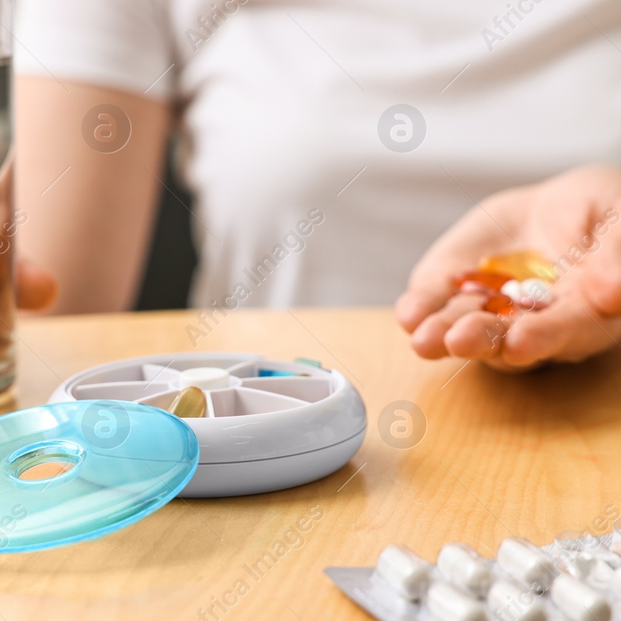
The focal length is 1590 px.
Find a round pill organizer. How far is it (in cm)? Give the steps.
Pixel: (242, 415)
Edges: (66, 380), (360, 441)
Span in pixels = √((360 − 66)² + (441 − 380)²) = 300 px
Physical span ≈ 9.0 cm
Distance = focal length × physical span / span in pixels = 1590 × 9.0 / 300 = 47.7 cm
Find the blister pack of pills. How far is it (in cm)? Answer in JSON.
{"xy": [527, 598], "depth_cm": 38.1}
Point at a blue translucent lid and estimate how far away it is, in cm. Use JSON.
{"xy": [52, 508], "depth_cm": 41.9}
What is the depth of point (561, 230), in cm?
65.8
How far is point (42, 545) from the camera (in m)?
0.413
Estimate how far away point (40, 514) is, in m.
0.417
